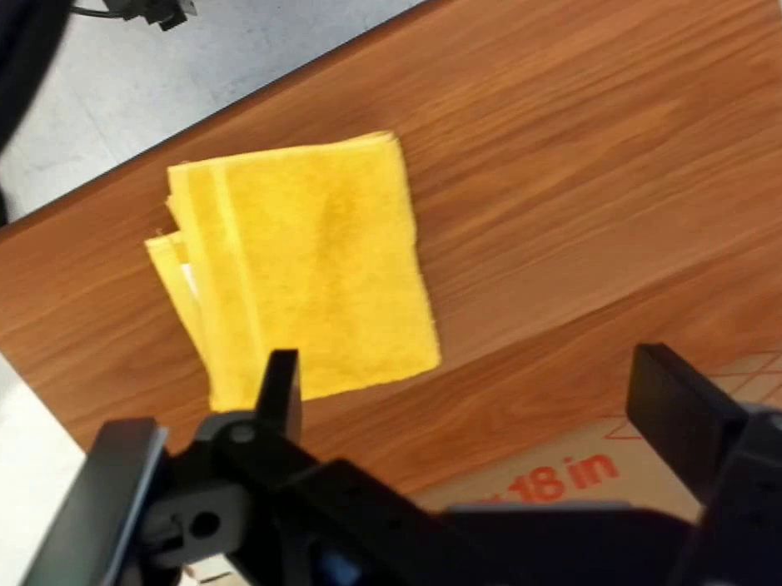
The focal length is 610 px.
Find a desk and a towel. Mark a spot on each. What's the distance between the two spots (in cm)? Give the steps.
Desk: pixel (579, 183), depth ≈ 42.4 cm
Towel: pixel (321, 266), depth ≈ 41.0 cm
Gap across the image ≈ 18.7 cm
Depth gap = 42.4 − 41.0 = 1.4 cm
Distance = √(gap across the image² + depth gap²) = √(18.7² + 1.4²) = 18.8 cm
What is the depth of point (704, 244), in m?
0.45
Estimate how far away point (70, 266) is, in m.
0.44
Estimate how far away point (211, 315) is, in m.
0.41
